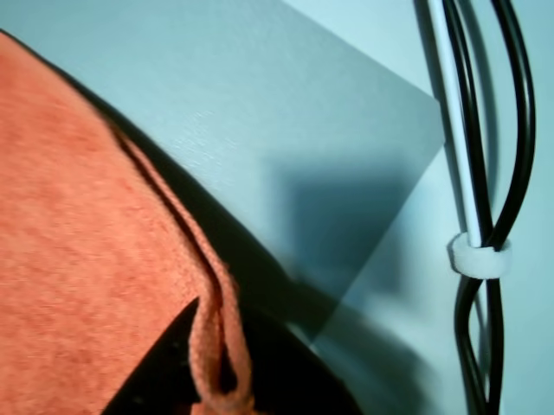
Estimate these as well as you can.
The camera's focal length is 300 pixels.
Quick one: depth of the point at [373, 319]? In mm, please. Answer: 118 mm
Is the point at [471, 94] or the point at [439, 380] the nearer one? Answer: the point at [471, 94]
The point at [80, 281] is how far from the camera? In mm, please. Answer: 113 mm
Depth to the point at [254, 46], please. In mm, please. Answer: 103 mm
